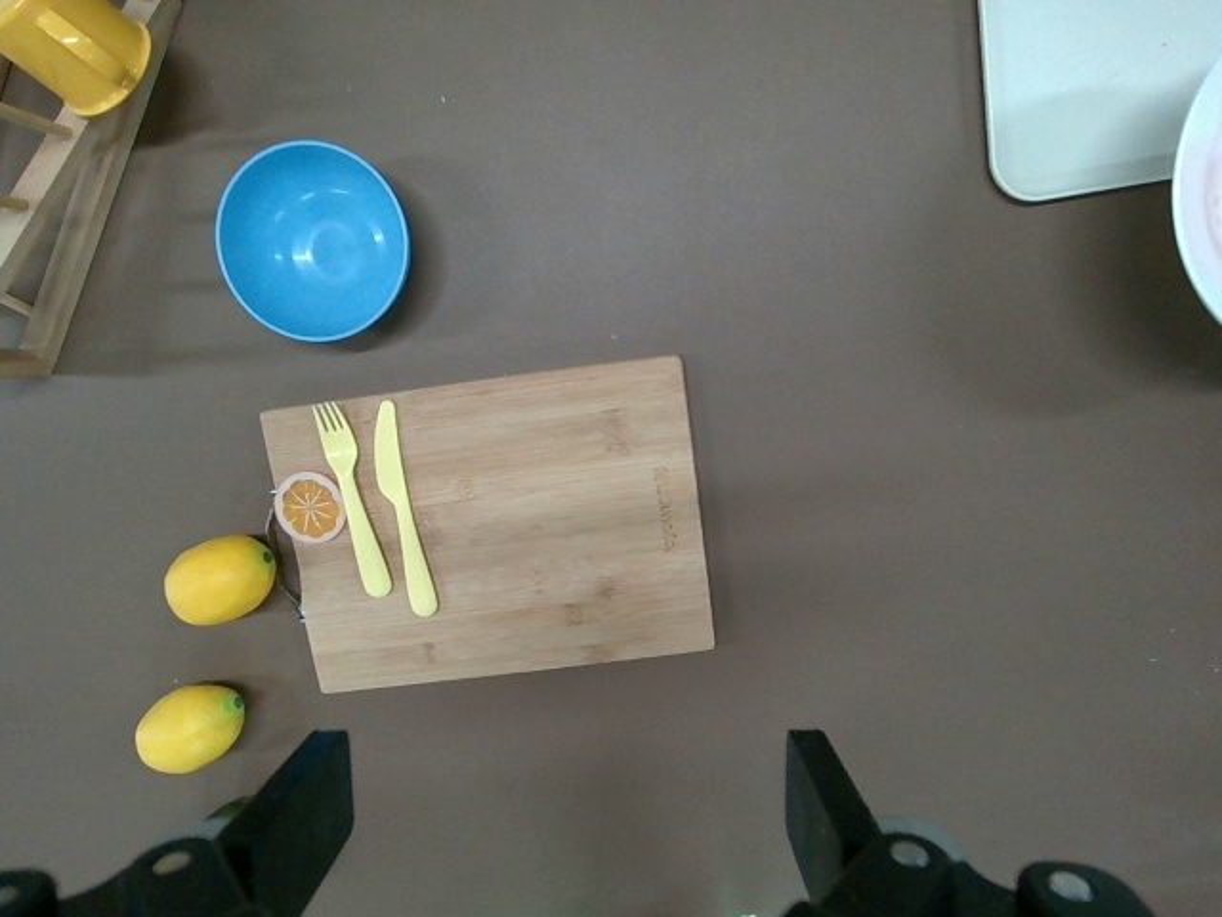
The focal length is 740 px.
the orange at pixel [312, 514] width (millimeters): 53
